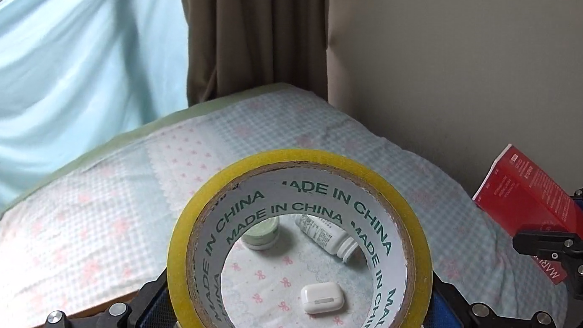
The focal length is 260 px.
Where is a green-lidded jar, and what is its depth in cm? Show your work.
Location: (261, 234)
Edges: (245, 246), (279, 227)
Apparent size = √((279 − 245)² + (246 − 227)²) = 39 px
Real size ≈ 6.1 cm
Distance from the camera = focal length × real size ÷ apparent size = 260 × 6.1 ÷ 39 = 40.7 cm
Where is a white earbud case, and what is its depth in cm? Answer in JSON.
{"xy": [322, 298], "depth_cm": 32.8}
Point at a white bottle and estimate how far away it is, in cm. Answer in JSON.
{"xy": [325, 236], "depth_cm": 37.5}
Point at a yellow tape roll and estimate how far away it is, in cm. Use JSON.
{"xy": [419, 263], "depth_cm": 8.6}
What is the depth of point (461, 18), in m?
0.437
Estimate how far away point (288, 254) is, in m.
0.394
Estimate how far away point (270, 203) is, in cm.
11.4
